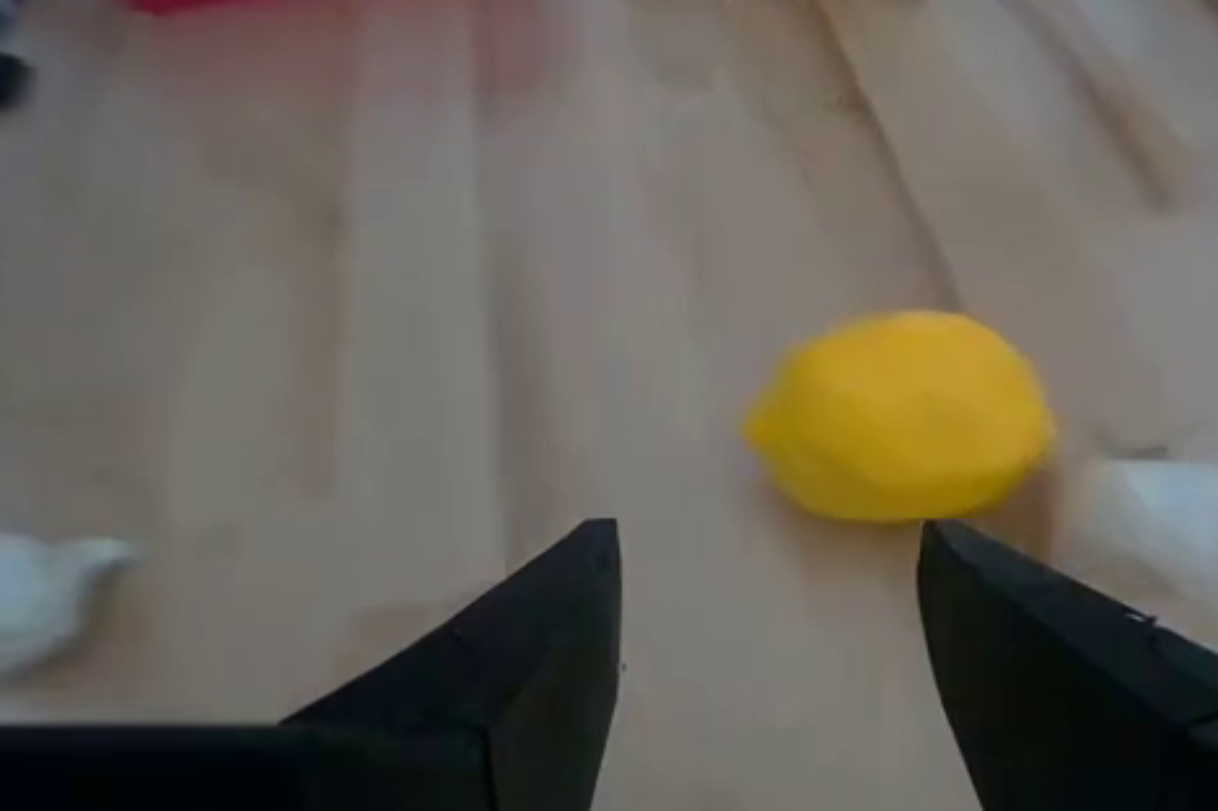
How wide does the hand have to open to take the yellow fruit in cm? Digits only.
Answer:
4.5
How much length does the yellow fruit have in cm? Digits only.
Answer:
6.7
